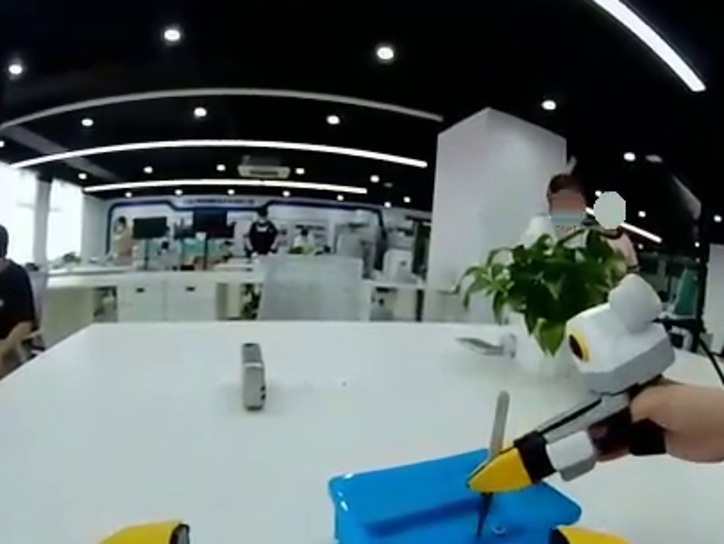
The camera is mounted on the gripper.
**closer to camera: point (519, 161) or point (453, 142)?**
Point (519, 161) is nearer.

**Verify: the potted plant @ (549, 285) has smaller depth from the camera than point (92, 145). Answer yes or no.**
Yes

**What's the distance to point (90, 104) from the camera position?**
3.02 m or so.

